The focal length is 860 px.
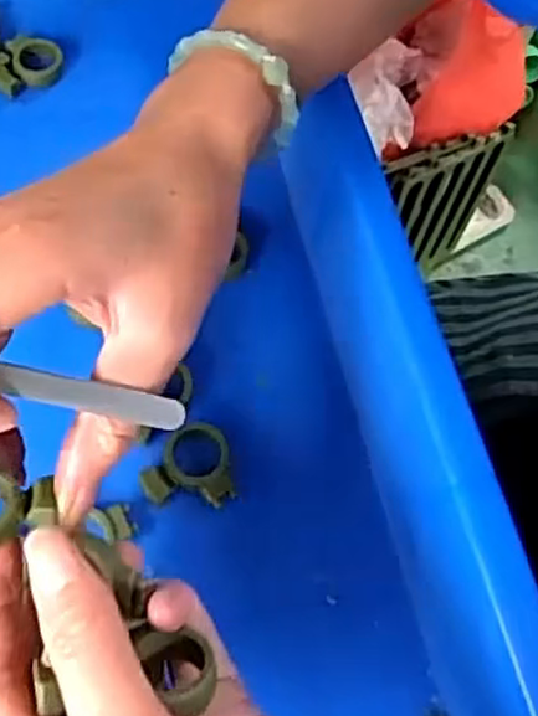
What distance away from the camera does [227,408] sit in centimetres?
37.5

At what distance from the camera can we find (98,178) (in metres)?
0.26

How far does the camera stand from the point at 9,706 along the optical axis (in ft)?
0.86

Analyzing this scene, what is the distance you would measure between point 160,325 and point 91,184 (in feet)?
0.16

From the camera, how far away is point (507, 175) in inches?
55.48

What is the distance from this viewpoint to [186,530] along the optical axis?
0.35m

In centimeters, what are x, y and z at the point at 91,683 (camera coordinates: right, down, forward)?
(-4.5, 7.9, 23.1)

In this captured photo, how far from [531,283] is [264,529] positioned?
0.24 meters

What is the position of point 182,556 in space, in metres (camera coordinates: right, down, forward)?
(-0.034, 0.074, 0.348)

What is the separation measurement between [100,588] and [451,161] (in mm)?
814

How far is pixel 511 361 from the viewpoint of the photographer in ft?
1.51

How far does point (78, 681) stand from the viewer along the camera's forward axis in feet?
0.76

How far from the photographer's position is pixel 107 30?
460 mm

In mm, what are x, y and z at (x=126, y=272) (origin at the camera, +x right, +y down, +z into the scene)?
(-42, -26, 251)

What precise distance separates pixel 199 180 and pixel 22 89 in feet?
0.70

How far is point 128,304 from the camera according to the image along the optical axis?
25.7 centimetres
